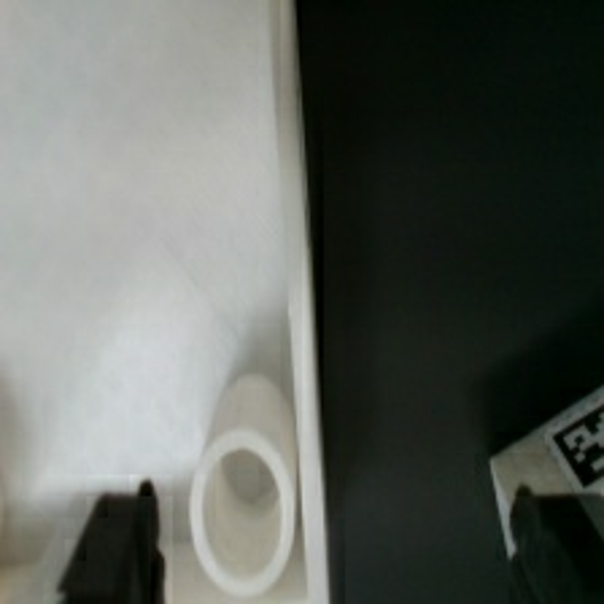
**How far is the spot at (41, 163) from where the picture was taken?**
148mm

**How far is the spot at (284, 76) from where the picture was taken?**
133mm

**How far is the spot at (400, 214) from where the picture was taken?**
149mm

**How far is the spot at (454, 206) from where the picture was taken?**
148mm

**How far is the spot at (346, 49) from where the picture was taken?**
140mm

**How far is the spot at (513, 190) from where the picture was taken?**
146mm

